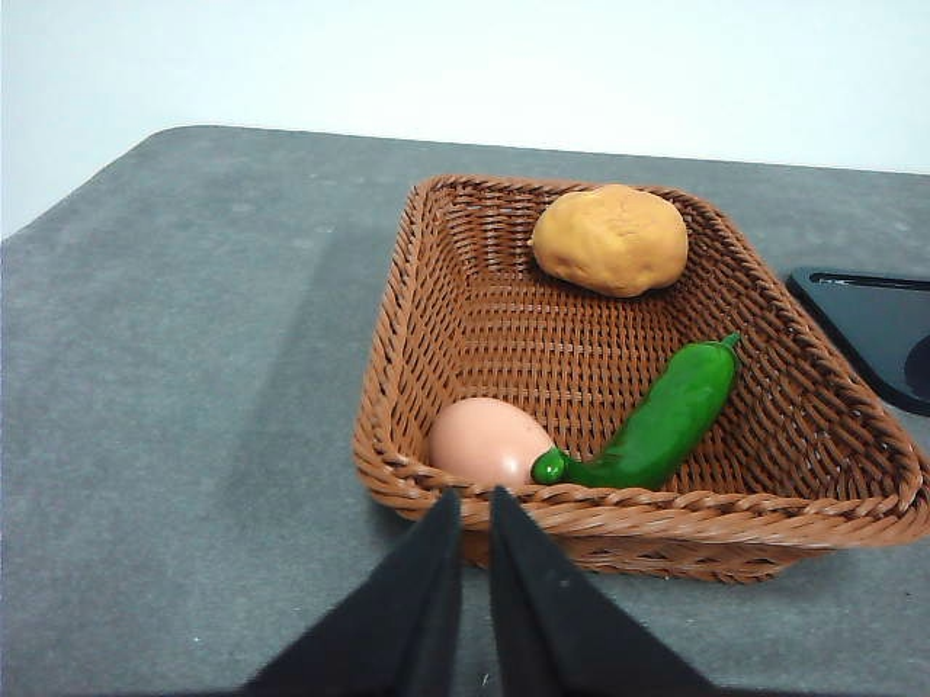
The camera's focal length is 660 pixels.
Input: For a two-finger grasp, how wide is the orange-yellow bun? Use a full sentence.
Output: Measured across, the orange-yellow bun comes to 0.065 meters.
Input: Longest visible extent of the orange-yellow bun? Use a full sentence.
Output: A ruler laid along the orange-yellow bun would read about 0.092 meters.
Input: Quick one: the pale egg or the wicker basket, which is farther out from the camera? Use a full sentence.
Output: In this photo, of the wicker basket and the pale egg, the more distant one is the wicker basket.
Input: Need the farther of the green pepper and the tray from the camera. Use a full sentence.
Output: Between the green pepper and the tray, the more distant from the lens is the tray.
